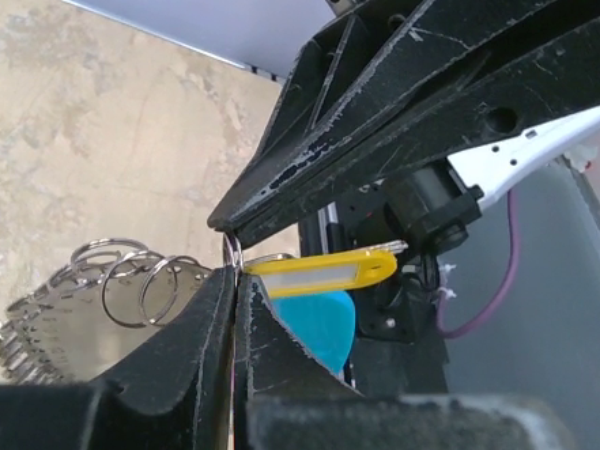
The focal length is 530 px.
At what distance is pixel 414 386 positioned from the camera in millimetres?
521

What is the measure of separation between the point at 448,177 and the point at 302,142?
0.355 meters

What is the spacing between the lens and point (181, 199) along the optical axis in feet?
1.644

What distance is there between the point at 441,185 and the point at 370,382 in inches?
7.52

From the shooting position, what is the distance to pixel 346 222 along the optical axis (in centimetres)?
58.8

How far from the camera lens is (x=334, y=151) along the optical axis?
14.0cm

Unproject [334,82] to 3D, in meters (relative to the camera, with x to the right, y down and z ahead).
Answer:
(0.010, -0.043, 0.157)

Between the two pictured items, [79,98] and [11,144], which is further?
[79,98]

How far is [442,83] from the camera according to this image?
0.137 metres

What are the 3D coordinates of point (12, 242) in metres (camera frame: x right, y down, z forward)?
(-0.220, 0.014, 0.393)

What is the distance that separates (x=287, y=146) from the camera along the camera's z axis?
153mm

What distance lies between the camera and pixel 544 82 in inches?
5.11

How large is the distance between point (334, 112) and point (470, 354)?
50.6 centimetres

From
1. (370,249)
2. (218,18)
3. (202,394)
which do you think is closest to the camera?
(202,394)

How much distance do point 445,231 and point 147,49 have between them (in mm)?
381

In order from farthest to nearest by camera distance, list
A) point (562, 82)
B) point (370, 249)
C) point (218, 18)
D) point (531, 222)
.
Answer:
point (531, 222), point (218, 18), point (370, 249), point (562, 82)

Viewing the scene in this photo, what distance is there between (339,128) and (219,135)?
0.453 m

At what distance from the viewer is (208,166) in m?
0.541

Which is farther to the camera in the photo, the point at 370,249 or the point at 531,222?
the point at 531,222

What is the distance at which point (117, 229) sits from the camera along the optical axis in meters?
0.448

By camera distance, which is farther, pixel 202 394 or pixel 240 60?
pixel 240 60

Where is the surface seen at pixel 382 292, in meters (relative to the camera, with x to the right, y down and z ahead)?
(0.083, 0.068, 0.550)

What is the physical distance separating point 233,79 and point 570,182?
2.120 feet
